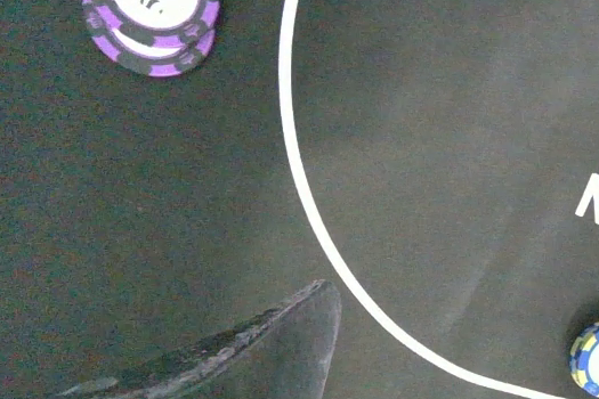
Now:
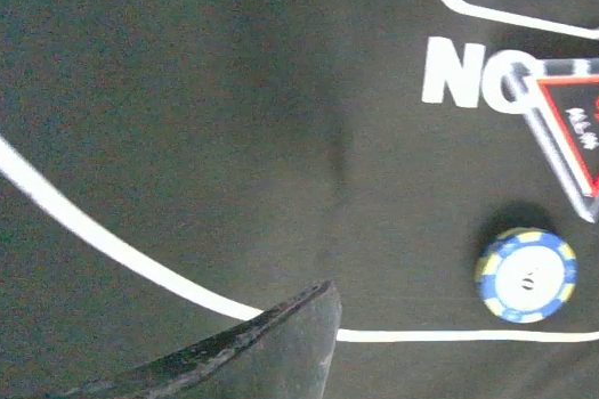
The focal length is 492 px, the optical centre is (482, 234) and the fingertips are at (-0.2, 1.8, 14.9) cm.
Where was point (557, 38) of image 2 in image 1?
out of view
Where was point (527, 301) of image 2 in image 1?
out of view
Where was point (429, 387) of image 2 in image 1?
out of view
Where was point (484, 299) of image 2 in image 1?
[574, 370]
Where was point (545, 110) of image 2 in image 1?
out of view
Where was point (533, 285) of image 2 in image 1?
out of view
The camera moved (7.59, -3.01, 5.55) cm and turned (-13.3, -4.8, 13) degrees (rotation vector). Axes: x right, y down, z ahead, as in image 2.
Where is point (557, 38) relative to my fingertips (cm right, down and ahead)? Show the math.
In image 1: out of view, so can't triangulate
Estimated depth ≈ 17.9 cm
Right of the camera = (x - centre x) * depth / focal length = (557 - 482) * 17.9 / 492 = 2.7 cm
Down from the camera = (y - centre y) * depth / focal length = (38 - 234) * 17.9 / 492 = -7.1 cm
From the fingertips = (right, down, depth) - fingertips = (2.7, -7.1, 17.9) - (-0.2, 1.8, 14.9) = (2.9, -8.9, 3.0) cm
Would the fingertips close on that exact spot? no
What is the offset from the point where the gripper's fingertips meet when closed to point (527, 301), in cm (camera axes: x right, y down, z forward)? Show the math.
In image 1: out of view, so can't triangulate
Estimated depth ≈ 20.2 cm
Right of the camera = (x - centre x) * depth / focal length = (527 - 482) * 20.2 / 492 = 1.8 cm
Down from the camera = (y - centre y) * depth / focal length = (301 - 234) * 20.2 / 492 = 2.8 cm
From the fingertips = (right, down, depth) - fingertips = (1.8, 2.8, 20.2) - (-0.2, 1.8, 14.9) = (2.0, 1.0, 5.3) cm
Would the fingertips close on that exact spot? no
